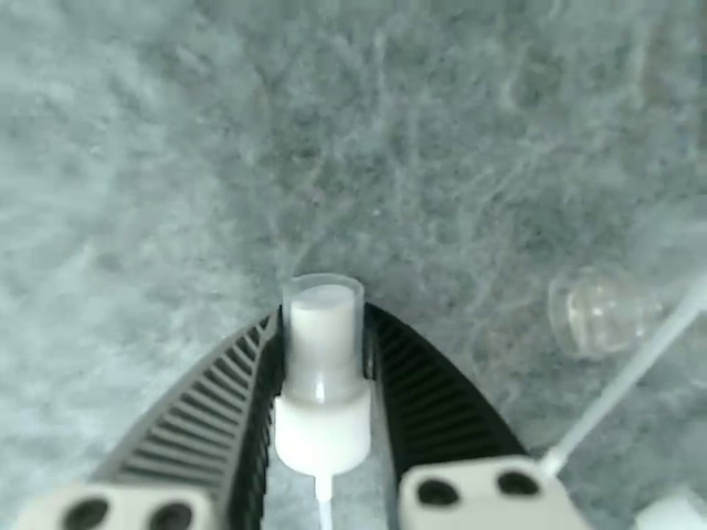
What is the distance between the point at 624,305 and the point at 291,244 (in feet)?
0.29

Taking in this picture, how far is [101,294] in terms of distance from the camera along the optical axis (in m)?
0.13

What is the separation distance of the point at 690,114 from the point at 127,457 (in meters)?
0.13

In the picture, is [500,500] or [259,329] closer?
[500,500]

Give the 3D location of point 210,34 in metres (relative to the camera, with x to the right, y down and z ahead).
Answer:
(-0.031, -0.050, 0.108)

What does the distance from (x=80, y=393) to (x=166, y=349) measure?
0.03 m

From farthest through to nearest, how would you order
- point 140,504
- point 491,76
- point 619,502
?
point 619,502
point 491,76
point 140,504

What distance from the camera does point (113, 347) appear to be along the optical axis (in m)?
0.13

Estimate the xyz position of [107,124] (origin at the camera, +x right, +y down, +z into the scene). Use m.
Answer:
(-0.056, -0.033, 0.115)

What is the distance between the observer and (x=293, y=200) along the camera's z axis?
12.1 cm

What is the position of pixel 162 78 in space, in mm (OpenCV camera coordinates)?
(-42, -42, 111)

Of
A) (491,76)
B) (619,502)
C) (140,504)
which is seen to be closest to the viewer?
(140,504)

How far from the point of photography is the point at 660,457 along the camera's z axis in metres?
0.14

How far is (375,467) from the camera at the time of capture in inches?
5.92

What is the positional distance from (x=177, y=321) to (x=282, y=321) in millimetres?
28

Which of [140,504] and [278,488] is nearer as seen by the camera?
[140,504]

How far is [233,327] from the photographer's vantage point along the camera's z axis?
0.13 m

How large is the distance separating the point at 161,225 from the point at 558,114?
97 millimetres

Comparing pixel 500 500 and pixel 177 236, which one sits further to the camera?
pixel 177 236

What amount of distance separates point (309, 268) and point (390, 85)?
0.05 m

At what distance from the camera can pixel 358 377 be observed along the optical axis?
0.13 m

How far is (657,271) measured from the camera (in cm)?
12.5

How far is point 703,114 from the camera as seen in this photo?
0.363ft
